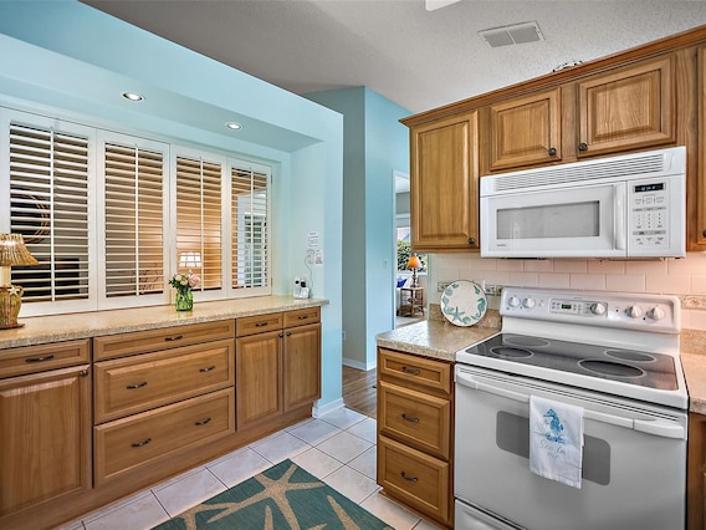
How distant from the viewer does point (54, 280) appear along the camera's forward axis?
7.56 ft

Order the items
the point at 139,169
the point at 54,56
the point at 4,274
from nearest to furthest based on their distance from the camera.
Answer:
the point at 54,56 → the point at 4,274 → the point at 139,169

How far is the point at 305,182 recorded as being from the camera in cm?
325

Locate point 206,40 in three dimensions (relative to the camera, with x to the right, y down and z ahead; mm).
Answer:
(-1236, -1909, 3129)

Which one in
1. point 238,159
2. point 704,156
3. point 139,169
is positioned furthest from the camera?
point 238,159

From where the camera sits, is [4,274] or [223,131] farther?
[223,131]

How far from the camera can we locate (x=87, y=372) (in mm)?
1906

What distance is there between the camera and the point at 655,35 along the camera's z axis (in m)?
2.81

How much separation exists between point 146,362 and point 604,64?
2.76m

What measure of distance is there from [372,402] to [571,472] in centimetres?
218

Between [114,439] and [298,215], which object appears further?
[298,215]

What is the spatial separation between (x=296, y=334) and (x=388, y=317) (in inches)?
77.9

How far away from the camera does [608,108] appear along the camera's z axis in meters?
1.57

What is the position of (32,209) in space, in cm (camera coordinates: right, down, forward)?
(-190, -33, 223)

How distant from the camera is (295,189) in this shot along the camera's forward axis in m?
3.35

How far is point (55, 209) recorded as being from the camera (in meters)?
2.31

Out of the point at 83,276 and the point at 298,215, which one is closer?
the point at 83,276

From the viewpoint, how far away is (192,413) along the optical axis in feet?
7.50

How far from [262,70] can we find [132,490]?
3.60 metres

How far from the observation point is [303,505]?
1979mm

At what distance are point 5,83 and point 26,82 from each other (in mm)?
124

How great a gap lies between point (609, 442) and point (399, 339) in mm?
957

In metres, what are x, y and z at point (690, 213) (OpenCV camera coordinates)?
(1.33, -0.20, 1.38)
